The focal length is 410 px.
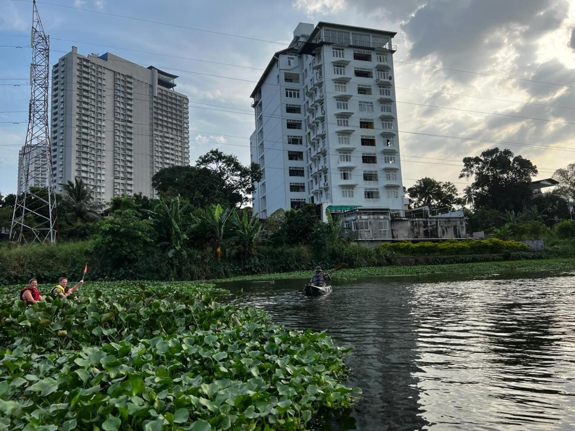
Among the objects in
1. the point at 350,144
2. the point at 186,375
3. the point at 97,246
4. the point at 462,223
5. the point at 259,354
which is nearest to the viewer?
the point at 186,375

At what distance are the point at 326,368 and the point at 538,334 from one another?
226 inches

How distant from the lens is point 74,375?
475 cm

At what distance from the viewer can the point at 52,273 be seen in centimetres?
2892

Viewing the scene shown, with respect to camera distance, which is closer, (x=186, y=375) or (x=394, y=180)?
(x=186, y=375)

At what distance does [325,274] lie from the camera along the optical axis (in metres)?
19.8

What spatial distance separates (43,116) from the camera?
3378cm

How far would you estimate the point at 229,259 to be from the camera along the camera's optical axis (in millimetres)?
34188

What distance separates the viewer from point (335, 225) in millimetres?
39281

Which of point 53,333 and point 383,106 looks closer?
point 53,333

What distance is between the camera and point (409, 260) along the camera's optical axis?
39938 mm

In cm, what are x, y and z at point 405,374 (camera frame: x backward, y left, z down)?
(-675, -193, 259)

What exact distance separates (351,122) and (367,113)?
3165mm

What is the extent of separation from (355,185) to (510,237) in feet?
68.7

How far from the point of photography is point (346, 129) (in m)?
60.3

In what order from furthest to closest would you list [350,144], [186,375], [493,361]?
1. [350,144]
2. [493,361]
3. [186,375]

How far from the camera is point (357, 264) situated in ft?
124

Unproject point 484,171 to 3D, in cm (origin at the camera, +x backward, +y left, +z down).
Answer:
(-7200, -3419, -768)

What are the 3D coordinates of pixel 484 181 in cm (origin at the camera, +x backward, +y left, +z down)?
(-7194, -3416, -588)

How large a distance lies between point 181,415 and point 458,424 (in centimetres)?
322

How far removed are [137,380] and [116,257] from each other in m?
28.0

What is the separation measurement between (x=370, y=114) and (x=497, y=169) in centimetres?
2584

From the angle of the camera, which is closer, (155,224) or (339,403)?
(339,403)
